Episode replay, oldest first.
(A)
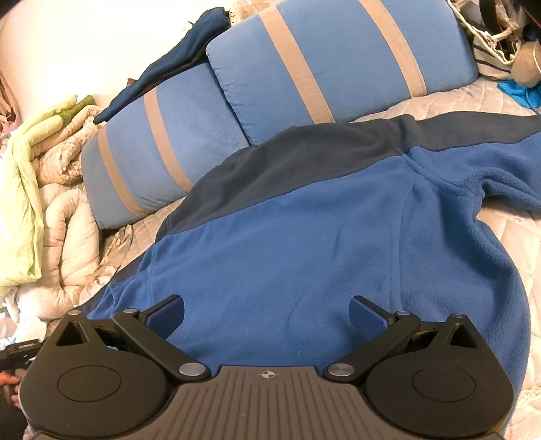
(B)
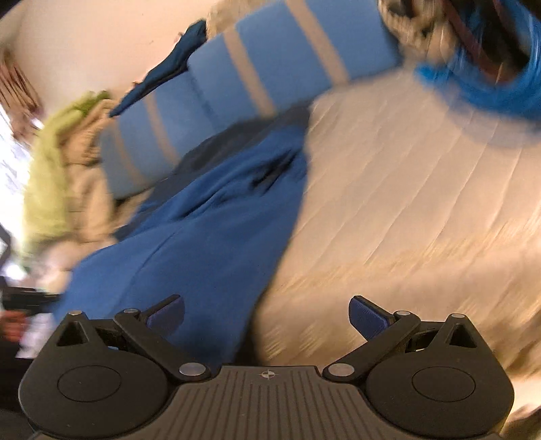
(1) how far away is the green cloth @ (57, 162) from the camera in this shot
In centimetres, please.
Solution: 73.1 cm
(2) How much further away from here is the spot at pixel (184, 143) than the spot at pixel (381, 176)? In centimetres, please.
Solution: 50.1 cm
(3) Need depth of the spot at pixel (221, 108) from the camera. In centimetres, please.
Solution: 68.1 cm
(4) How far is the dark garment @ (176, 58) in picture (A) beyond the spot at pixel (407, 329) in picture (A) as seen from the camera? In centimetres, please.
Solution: 42.1 cm
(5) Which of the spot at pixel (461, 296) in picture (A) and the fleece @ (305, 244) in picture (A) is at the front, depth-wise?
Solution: the spot at pixel (461, 296) in picture (A)
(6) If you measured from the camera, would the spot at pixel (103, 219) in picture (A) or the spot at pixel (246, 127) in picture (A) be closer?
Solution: the spot at pixel (246, 127) in picture (A)
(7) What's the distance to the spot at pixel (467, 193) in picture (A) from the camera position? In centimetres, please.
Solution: 16.7 cm
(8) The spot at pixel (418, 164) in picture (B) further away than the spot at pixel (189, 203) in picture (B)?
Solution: no
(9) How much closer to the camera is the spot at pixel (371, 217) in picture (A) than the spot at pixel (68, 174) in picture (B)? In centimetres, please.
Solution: 55.0 cm
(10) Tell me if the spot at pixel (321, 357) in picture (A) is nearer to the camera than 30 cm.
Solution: yes
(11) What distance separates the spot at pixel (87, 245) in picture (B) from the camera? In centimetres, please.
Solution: 81.1 cm
